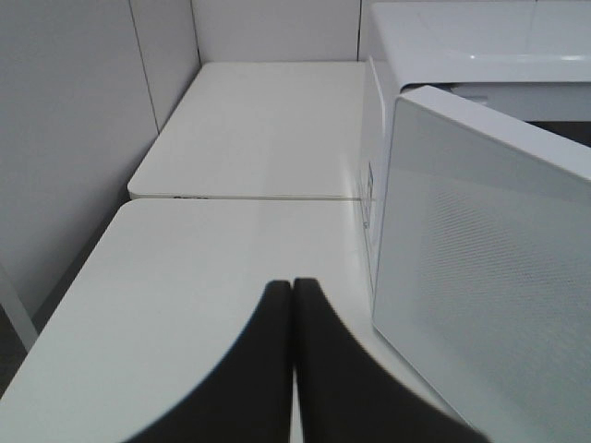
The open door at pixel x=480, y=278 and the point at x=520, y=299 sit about 3 centimeters from each other.
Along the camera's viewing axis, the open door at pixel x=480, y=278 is 30 centimeters out.
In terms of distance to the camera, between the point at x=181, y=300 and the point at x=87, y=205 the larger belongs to the point at x=87, y=205.
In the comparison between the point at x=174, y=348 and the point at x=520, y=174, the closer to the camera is the point at x=520, y=174.
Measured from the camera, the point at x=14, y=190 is 47 centimeters away.
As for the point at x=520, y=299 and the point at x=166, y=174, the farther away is the point at x=166, y=174.
